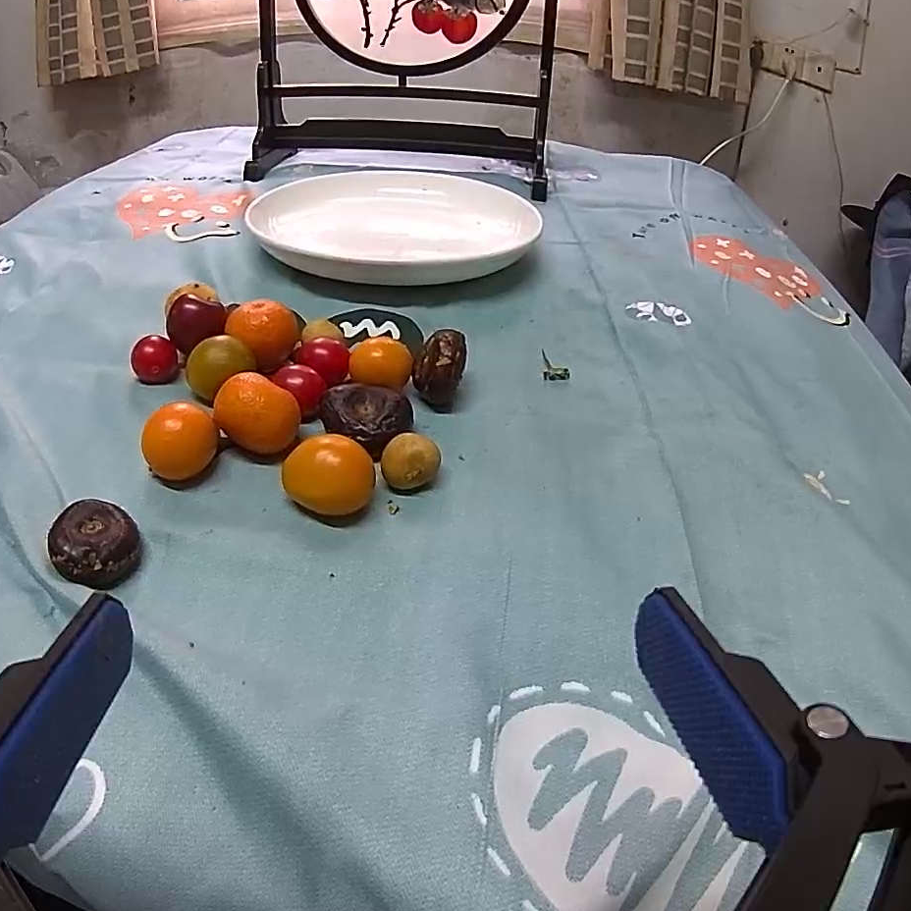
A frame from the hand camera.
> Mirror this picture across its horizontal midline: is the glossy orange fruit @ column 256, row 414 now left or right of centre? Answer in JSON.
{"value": "left"}
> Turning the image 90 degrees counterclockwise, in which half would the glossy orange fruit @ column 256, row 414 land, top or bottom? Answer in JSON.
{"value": "bottom"}
